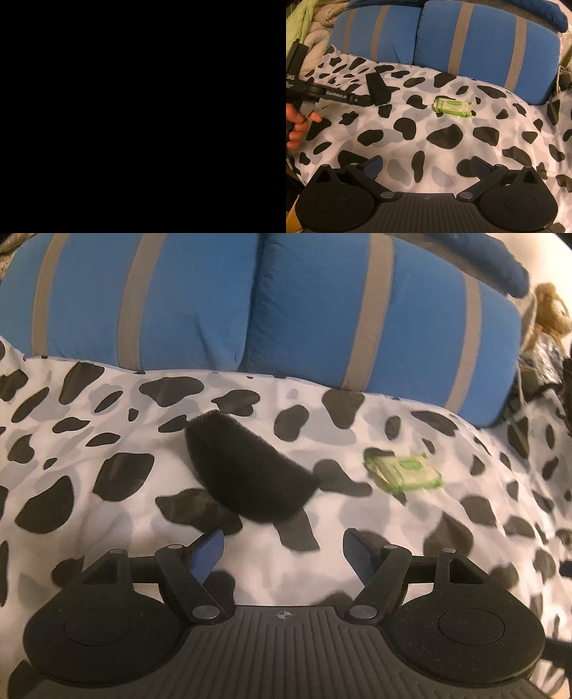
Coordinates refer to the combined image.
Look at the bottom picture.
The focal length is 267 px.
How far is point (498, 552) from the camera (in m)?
0.237
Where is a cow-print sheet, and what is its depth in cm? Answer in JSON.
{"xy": [107, 405], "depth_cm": 33.3}
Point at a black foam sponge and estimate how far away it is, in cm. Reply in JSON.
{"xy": [250, 469], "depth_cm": 21.1}
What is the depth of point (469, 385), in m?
0.419
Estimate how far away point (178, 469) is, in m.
0.254
